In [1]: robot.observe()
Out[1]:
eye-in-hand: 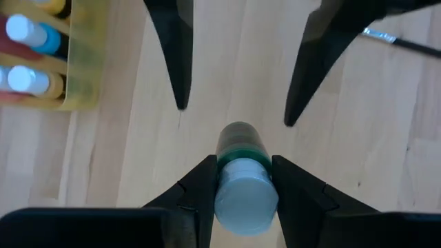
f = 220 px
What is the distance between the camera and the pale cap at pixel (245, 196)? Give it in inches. 3.5 inches
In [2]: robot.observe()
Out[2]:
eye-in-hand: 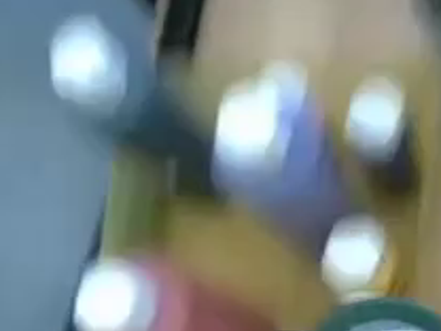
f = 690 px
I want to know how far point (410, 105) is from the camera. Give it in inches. 17.2 inches
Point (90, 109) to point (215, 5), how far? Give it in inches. 8.6 inches
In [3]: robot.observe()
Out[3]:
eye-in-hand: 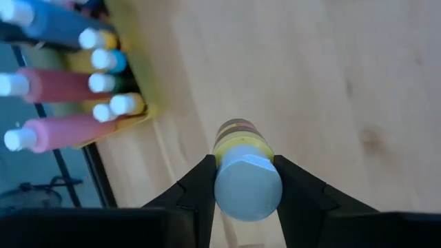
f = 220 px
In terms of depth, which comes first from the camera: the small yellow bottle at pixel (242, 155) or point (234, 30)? the small yellow bottle at pixel (242, 155)
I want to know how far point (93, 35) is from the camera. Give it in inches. 12.2 inches
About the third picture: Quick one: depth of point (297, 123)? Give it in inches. 13.8 inches
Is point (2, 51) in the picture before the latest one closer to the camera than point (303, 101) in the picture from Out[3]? no
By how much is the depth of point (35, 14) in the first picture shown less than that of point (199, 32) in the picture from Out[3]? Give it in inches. 4.4 inches
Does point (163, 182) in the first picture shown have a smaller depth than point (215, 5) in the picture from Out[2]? yes
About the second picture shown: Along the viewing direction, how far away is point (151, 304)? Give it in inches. 11.6 inches
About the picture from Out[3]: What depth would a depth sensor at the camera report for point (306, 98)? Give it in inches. 13.4 inches
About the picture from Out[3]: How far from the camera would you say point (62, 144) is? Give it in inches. 13.3 inches
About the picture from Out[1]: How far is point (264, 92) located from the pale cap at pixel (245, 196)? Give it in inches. 9.2 inches
